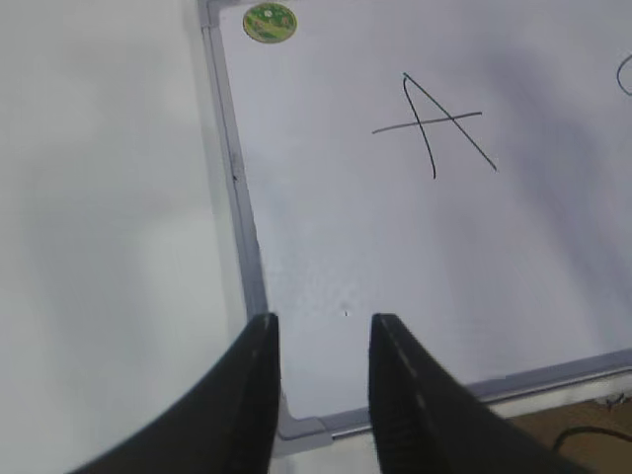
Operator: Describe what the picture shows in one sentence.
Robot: Two dark gripper fingers point towards a grey-framed whiteboard with a letter A drawn on it and a green oval near its top left corner.
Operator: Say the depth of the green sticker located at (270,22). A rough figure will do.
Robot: 528 millimetres
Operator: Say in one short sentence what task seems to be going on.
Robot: The gripper seems to be working at a whiteboard with writing on it, perhaps to write on it or wipe it.
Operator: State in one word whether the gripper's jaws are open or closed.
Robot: Open
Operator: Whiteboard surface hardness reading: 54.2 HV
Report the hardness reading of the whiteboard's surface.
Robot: The whiteboard's surface hardness reading is 54.2 HV.
